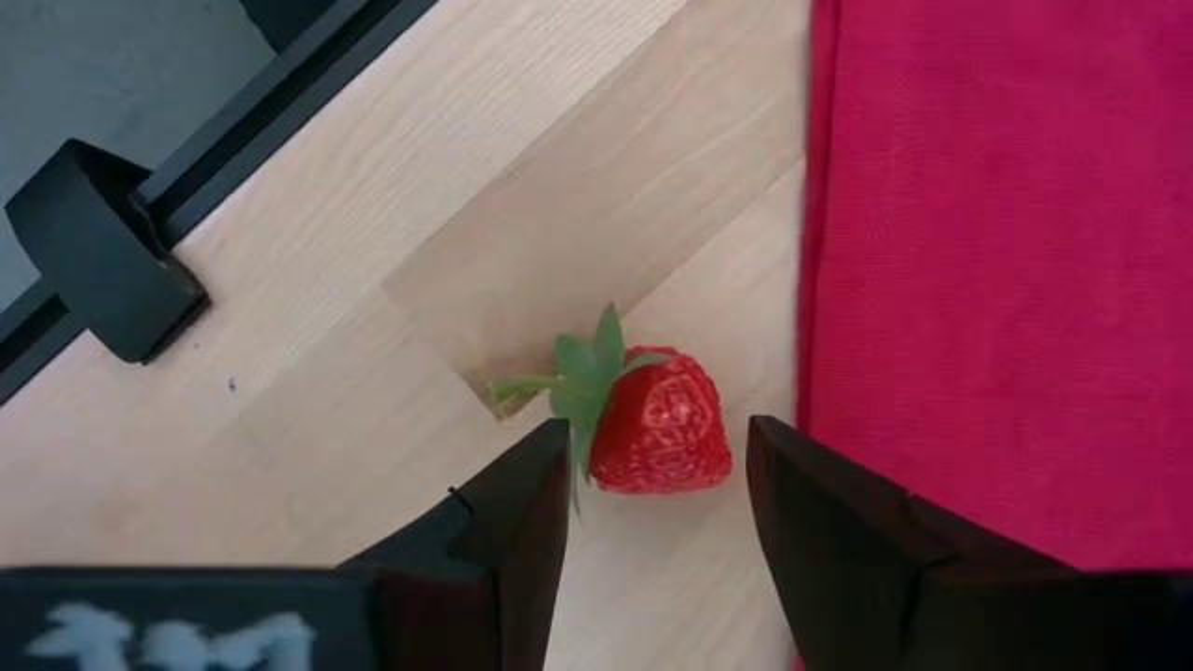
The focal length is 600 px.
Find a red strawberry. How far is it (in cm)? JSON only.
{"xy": [660, 446], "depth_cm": 10.9}
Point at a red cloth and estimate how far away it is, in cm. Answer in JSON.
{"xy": [996, 317], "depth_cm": 13.2}
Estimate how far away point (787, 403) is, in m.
0.137
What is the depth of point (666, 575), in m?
0.139
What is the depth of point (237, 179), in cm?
15.1
